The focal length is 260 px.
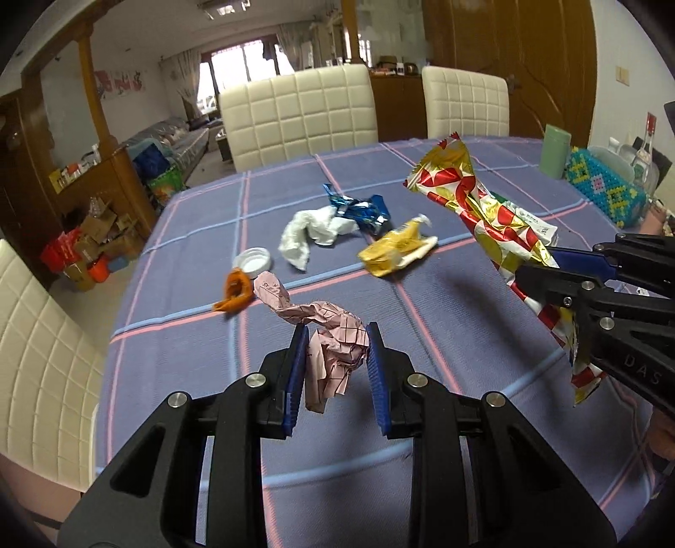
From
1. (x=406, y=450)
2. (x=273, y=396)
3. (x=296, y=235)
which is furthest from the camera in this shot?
(x=296, y=235)

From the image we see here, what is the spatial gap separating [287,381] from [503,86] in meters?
1.105

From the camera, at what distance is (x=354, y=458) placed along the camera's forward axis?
0.443 feet

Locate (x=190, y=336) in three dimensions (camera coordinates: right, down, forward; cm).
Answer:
(-14.0, 6.2, 21.5)

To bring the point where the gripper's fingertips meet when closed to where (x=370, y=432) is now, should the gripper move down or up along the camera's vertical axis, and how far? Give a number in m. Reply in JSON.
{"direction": "down", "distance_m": 0.072}

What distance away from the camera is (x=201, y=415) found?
6.4 cm

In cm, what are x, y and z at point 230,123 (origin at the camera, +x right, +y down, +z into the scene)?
(-26.0, -36.1, 52.5)

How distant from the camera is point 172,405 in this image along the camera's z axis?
5.9 centimetres

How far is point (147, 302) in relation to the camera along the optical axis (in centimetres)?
25.3

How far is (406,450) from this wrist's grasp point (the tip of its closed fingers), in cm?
9.3

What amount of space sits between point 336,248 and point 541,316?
0.700 feet

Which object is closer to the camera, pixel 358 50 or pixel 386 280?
pixel 386 280

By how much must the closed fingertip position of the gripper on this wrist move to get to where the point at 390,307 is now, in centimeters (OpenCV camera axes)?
(4.6, -0.3, 8.9)

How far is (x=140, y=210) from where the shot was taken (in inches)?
65.99

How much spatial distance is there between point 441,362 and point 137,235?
2.382 m

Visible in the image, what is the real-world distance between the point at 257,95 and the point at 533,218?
0.625m

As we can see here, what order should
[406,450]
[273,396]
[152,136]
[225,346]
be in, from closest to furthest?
[273,396], [406,450], [225,346], [152,136]

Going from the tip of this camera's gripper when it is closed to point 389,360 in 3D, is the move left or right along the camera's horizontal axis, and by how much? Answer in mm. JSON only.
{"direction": "right", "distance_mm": 19}

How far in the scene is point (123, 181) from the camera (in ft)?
4.800

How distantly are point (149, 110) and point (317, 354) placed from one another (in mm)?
5211

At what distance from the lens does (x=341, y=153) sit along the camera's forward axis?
504mm

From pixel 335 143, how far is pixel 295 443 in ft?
2.172

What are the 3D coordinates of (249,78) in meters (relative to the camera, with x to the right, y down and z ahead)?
(-1.859, -4.081, 4.184)

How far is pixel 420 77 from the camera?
5.117 ft

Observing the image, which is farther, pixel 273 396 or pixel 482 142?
pixel 482 142

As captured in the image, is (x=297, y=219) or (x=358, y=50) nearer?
(x=297, y=219)

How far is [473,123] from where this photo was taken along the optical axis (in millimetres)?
702
